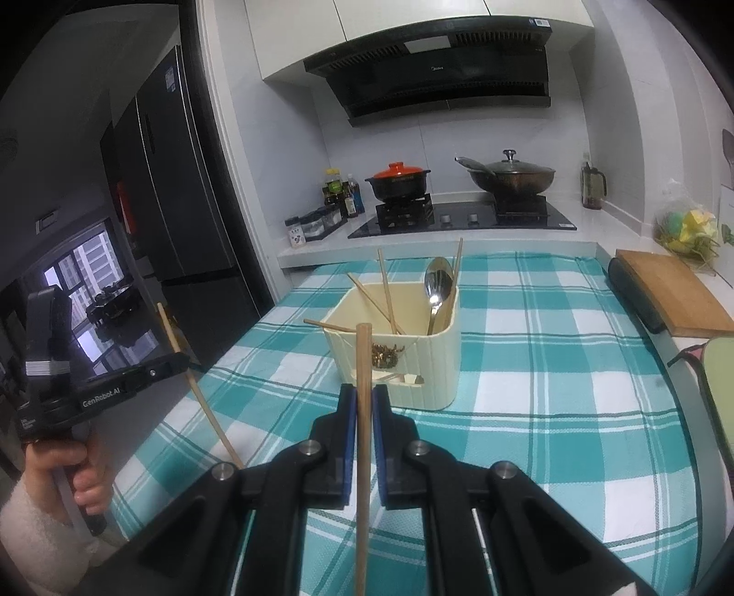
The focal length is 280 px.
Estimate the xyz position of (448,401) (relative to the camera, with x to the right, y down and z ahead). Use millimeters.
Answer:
(112, 110, 343)

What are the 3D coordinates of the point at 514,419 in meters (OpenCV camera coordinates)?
(0.190, 0.128, 0.299)

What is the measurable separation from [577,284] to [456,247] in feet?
1.111

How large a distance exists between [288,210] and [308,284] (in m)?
0.394

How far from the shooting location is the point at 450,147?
1038 millimetres

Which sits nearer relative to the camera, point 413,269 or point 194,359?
point 413,269

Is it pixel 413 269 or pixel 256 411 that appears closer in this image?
pixel 256 411

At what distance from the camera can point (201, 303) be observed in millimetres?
1248

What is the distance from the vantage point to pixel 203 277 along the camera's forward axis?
1144 mm

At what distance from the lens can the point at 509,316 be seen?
47.3 cm

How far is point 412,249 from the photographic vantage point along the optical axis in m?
0.775

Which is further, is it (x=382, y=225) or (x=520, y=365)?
(x=382, y=225)

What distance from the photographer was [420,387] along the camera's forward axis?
33.1cm

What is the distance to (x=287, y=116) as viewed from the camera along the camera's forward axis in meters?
0.942

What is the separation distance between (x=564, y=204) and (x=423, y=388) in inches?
42.89

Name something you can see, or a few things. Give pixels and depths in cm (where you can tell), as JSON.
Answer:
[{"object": "holder", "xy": [403, 357], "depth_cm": 31.2}, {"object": "wooden cutting board", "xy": [670, 293]}]

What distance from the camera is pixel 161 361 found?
19.0cm

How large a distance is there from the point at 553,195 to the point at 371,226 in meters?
0.845
